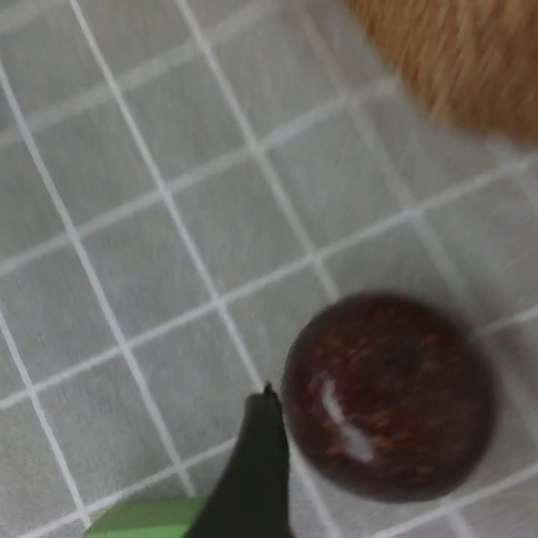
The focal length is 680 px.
In reality, the maroon ball at pixel (388, 394) is six centimetres wide.
The depth of the maroon ball at pixel (388, 394) is nineteen centimetres.
